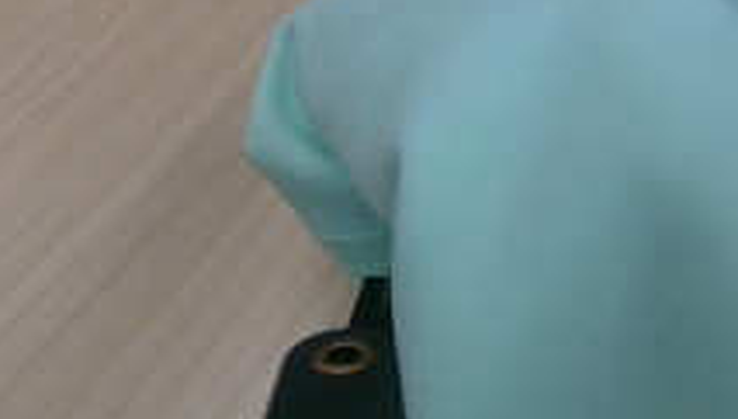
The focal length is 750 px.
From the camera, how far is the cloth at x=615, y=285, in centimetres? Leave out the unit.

6.8

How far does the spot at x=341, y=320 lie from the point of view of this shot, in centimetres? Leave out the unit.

20.7

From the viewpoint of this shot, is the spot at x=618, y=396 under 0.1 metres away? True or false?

true

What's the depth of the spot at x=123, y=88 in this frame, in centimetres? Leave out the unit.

25.1

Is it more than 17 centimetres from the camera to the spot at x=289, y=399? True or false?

false

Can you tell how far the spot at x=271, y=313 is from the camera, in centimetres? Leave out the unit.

21.0

